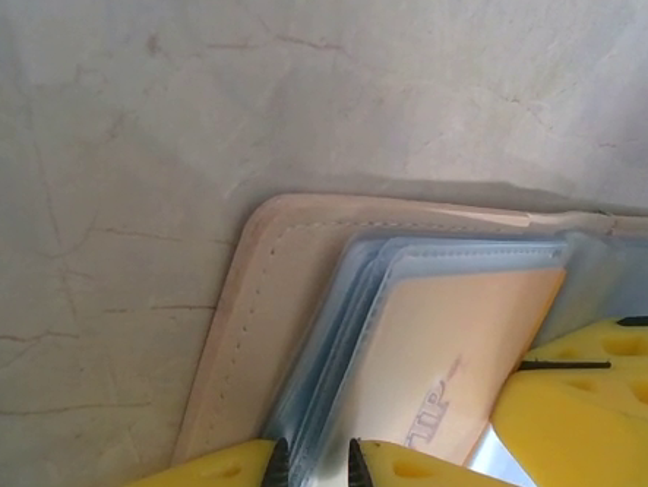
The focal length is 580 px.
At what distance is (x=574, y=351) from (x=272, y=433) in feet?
0.257

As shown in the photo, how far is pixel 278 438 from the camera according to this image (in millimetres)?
88

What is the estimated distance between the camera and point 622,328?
0.465 feet

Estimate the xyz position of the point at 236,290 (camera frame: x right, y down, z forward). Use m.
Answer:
(-0.011, 0.006, 0.072)

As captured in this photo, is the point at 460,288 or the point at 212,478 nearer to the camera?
the point at 212,478

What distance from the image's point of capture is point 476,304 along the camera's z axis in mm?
103

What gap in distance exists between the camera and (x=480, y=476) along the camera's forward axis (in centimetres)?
7.4

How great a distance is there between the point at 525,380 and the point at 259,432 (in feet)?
0.212

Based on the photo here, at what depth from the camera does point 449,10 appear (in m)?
0.074

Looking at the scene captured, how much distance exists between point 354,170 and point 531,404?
74 millimetres

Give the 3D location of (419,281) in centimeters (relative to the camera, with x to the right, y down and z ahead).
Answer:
(1.5, 0.6, 8.9)

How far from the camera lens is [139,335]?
0.225ft

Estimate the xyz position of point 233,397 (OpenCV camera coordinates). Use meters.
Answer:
(-0.013, 0.022, 0.081)

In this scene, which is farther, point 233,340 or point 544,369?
point 544,369

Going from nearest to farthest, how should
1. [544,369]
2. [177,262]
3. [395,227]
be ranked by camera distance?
[177,262], [395,227], [544,369]

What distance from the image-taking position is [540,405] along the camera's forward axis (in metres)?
0.121

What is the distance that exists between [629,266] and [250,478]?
0.114 meters

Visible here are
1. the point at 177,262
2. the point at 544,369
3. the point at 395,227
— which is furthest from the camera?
the point at 544,369

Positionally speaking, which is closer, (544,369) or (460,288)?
(460,288)

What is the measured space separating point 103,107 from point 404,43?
0.038 m

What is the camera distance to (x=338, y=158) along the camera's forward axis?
75 mm

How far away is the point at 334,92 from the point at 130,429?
0.051 m

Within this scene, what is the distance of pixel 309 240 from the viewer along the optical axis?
0.076 m
